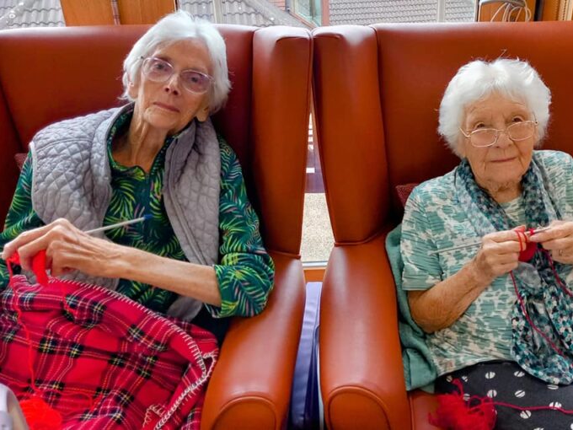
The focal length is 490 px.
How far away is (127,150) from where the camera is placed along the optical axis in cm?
131

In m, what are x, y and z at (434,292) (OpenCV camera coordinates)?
(0.34, 0.18, 1.12)

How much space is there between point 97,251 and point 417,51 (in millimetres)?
997

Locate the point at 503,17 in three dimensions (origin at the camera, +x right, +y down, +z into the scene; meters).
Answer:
(0.75, -0.68, 1.67)

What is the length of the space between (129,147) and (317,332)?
719mm

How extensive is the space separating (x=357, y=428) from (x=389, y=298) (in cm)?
35

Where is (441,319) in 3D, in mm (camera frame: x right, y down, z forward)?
(357, 239, 1115)

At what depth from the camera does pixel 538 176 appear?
3.84 feet

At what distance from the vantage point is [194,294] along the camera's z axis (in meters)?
1.07

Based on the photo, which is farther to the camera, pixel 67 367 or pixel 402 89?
pixel 402 89

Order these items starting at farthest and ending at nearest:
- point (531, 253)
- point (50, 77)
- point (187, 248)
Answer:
point (50, 77) → point (187, 248) → point (531, 253)

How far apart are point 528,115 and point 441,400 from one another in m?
0.68

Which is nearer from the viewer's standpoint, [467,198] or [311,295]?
[467,198]

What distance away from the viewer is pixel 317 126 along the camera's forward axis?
1.34 metres

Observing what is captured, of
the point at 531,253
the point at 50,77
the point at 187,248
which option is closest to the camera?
the point at 531,253

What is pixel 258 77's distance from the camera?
4.32ft

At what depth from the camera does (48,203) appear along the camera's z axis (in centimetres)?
117

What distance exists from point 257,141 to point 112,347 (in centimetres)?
63

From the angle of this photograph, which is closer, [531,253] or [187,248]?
[531,253]

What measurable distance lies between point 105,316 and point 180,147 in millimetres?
448

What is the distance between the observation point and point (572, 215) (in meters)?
1.19

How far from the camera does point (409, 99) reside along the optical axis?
138 centimetres

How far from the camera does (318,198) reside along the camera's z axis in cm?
258
